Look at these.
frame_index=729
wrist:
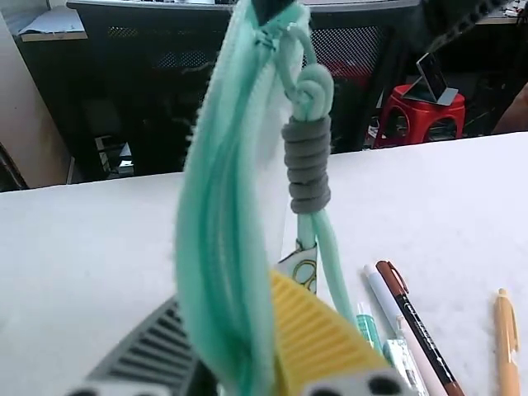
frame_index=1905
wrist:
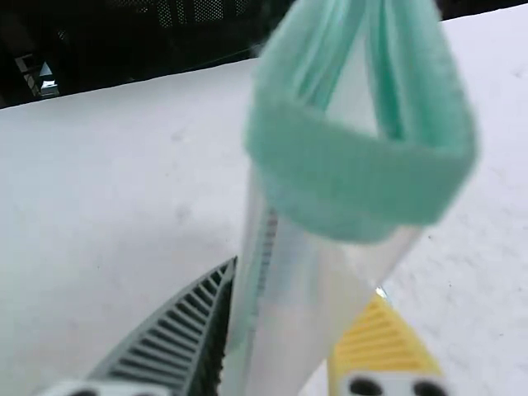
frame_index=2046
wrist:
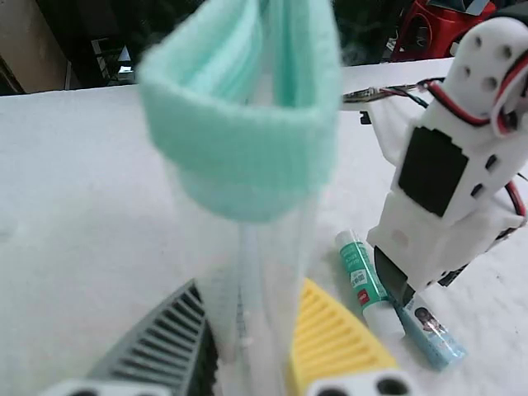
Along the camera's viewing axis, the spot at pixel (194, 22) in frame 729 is 451 millimeters out.
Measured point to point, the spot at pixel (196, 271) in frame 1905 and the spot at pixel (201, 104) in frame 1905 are 208 millimeters apart.
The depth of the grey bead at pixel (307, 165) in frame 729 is 135 millimeters.
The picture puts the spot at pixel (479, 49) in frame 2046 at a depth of 119 millimeters.
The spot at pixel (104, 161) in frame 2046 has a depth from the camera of 347 millimeters.
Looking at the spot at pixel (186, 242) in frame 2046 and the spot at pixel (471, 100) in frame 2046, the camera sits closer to the spot at pixel (471, 100) in frame 2046.
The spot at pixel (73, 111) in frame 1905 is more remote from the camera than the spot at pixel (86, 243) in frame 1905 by 111 millimeters.
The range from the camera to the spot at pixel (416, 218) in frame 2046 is 168 millimeters.
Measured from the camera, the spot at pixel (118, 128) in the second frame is 375 millimeters away.
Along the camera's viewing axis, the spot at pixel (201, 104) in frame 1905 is 405 millimeters out.
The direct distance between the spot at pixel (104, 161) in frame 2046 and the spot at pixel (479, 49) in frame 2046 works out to 315 millimeters.
